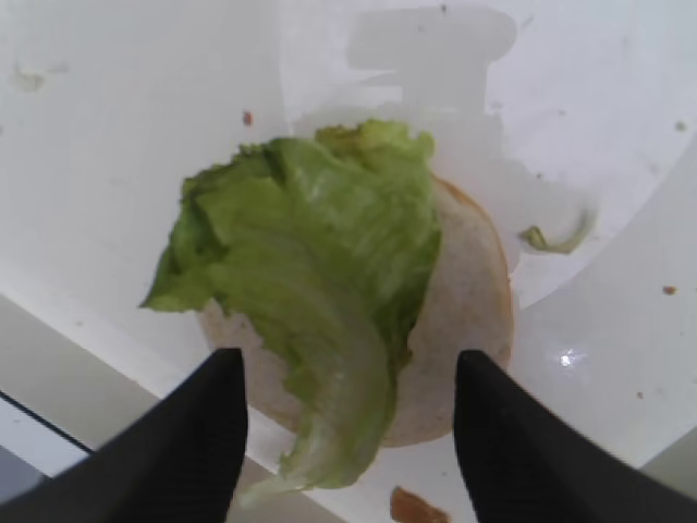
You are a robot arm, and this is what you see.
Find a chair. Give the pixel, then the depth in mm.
This image doesn't seem to have a chair in it.
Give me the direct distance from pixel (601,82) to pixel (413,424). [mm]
Roughly 105 millimetres.
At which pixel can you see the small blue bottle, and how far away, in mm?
I can't tell, because I don't see any small blue bottle.
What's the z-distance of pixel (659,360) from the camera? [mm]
It's about 152 millimetres away.
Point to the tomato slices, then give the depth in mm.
I can't spot any tomato slices.
